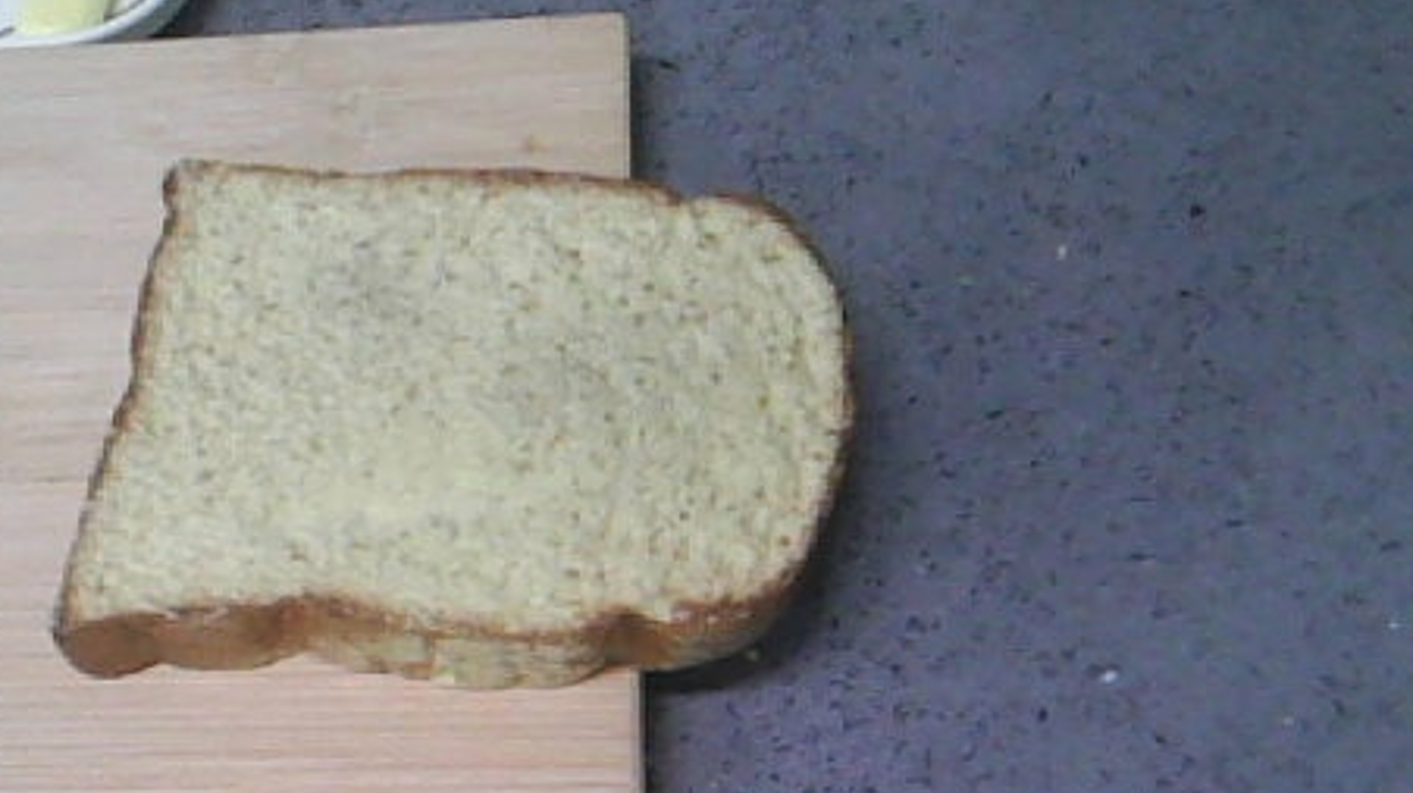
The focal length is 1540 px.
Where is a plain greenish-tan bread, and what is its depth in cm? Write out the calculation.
Position in the image: (487, 430)
Endpoints: (117, 418), (844, 440)
Apparent size = √((844 - 117)² + (440 - 418)²) = 727 px
Real size ≈ 13.8 cm
Distance from the camera = focal length · real size / apparent size = 1540 · 13.8 / 727 = 29.2 cm
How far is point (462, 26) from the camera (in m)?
0.368
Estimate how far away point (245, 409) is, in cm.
29.9
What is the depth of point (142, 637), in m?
0.283
